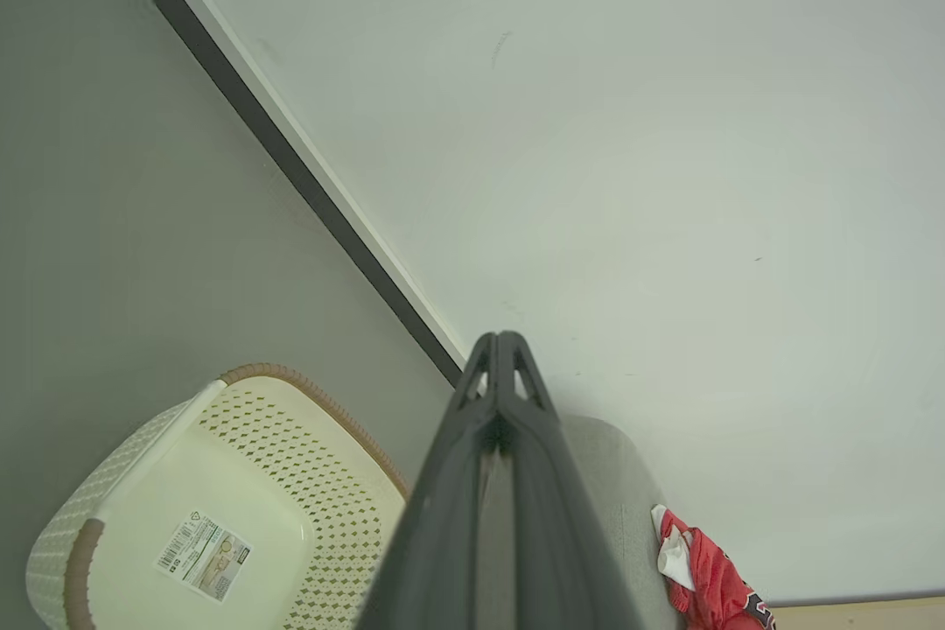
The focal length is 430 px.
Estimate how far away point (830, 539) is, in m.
1.100
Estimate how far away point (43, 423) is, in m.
0.326
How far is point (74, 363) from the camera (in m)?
0.354
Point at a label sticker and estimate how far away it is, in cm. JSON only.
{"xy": [201, 558], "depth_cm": 41.6}
